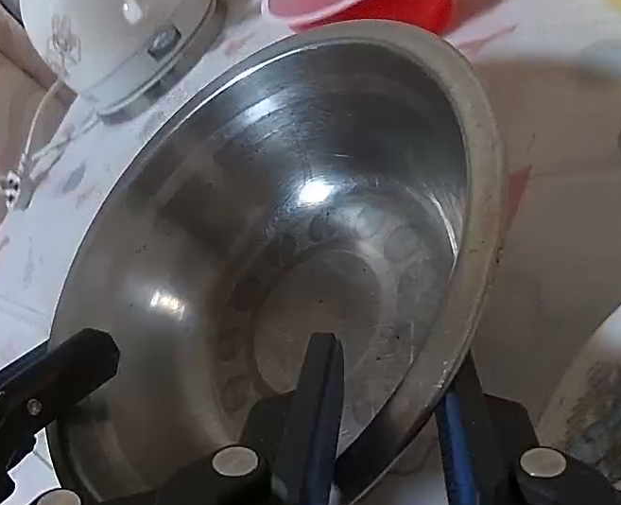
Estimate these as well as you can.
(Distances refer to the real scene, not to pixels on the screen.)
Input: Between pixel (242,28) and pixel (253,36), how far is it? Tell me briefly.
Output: The distance separating pixel (253,36) and pixel (242,28) is roughly 0.028 m.
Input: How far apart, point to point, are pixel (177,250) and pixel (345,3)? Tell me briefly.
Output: The estimated distance from pixel (345,3) to pixel (177,250) is 0.126 m.
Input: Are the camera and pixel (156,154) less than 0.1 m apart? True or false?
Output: False.
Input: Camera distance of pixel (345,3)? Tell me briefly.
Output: Pixel (345,3) sits 0.235 m from the camera.
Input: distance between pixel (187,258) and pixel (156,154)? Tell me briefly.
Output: From pixel (187,258) to pixel (156,154) it is 0.043 m.
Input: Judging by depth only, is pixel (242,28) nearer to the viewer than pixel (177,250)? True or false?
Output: False.
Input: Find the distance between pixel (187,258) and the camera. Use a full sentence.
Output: From the viewpoint of this photo, pixel (187,258) is 0.224 m away.
